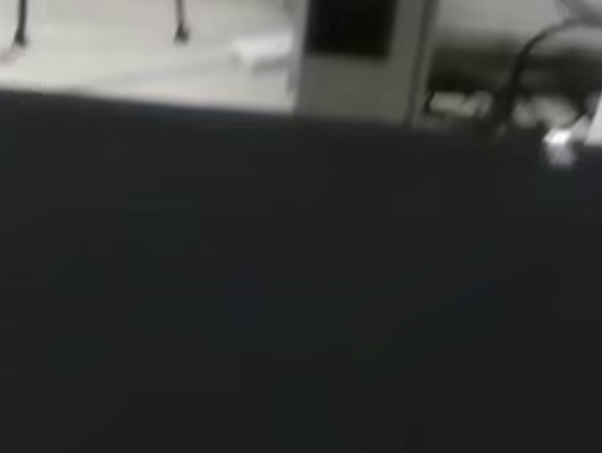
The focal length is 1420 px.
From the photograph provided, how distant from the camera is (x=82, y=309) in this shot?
900 mm

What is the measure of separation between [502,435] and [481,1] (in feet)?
6.311

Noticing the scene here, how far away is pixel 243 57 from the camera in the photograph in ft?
9.269

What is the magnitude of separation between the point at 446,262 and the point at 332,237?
83 mm

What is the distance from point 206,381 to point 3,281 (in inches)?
6.24

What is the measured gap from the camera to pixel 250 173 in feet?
3.508

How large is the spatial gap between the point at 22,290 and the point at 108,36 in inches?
78.55

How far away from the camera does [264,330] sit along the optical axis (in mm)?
902

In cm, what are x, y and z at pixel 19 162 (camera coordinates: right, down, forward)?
(-20.2, -4.5, 104.5)

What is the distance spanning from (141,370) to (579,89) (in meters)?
2.017

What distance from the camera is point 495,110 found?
2653 millimetres

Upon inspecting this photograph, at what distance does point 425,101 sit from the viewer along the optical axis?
269.6cm

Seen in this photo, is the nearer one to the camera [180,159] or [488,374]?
[488,374]

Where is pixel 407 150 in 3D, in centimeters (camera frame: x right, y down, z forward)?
(8.4, -6.0, 113.0)

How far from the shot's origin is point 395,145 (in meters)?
1.131

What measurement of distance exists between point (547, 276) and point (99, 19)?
205.1 centimetres

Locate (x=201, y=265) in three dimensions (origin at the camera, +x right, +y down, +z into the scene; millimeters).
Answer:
(-66, 26, 956)

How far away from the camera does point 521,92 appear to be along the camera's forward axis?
272.9 cm

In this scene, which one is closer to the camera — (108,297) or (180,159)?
(108,297)

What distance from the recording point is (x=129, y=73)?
2.727 meters
